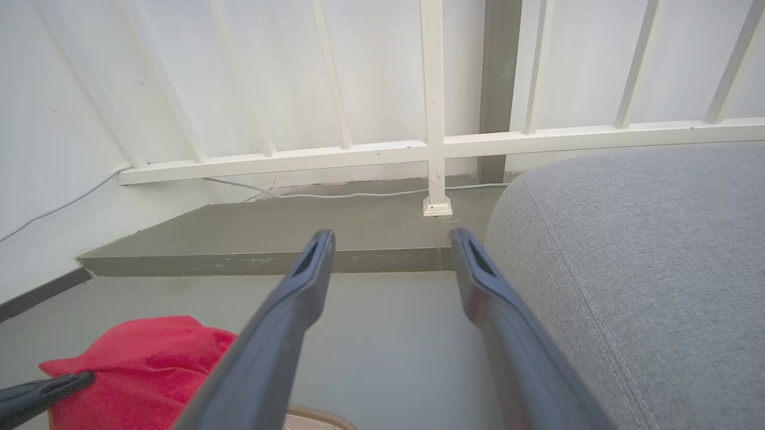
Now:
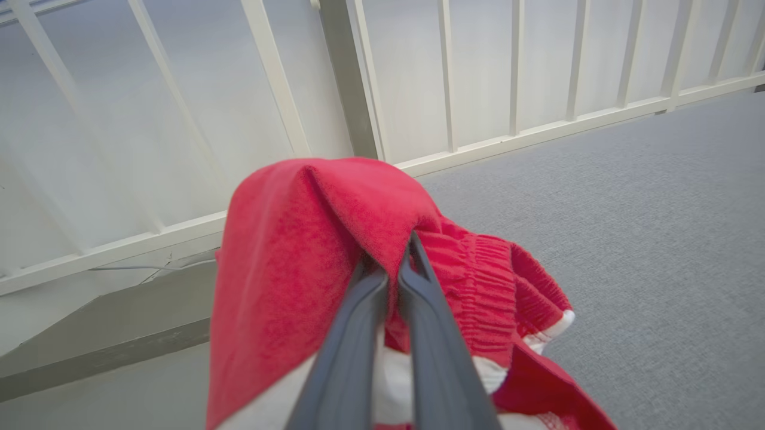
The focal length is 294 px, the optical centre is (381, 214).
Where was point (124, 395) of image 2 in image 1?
[214, 301]
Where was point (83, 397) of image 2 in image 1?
[180, 293]
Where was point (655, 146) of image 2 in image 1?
out of view
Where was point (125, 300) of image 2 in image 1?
[228, 213]
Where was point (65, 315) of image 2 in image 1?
[177, 215]
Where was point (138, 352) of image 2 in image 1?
[233, 265]
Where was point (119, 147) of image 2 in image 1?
[245, 64]
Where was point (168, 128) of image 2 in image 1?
[293, 49]
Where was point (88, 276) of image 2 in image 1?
[200, 184]
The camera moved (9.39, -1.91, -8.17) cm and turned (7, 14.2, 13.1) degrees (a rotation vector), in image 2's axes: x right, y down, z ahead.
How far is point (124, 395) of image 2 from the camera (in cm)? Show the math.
In image 1: (214, 301)
Lens distortion: too large to triangulate
Depth by eye ≈ 62.4 cm
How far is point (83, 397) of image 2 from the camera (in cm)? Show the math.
In image 1: (180, 293)
Lens distortion: too large to triangulate
Depth by eye ≈ 63.1 cm
